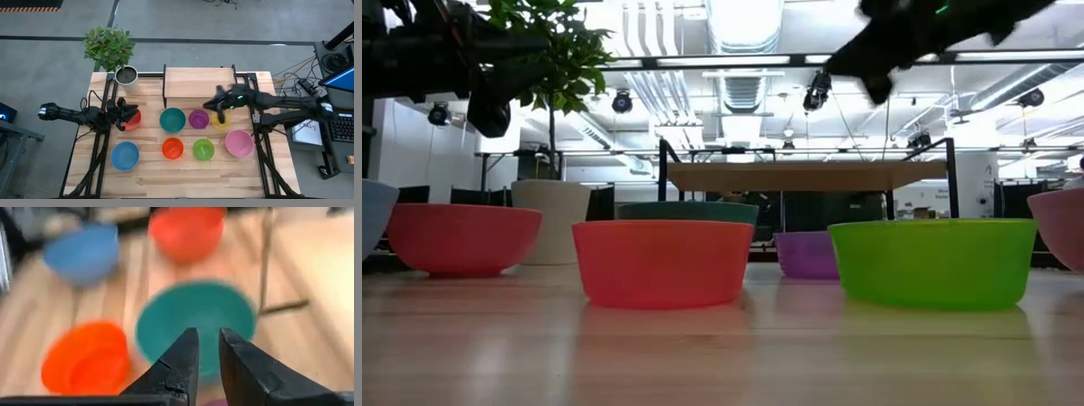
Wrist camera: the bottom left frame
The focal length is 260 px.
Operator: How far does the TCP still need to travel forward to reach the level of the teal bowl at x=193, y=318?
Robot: 25.6 centimeters.
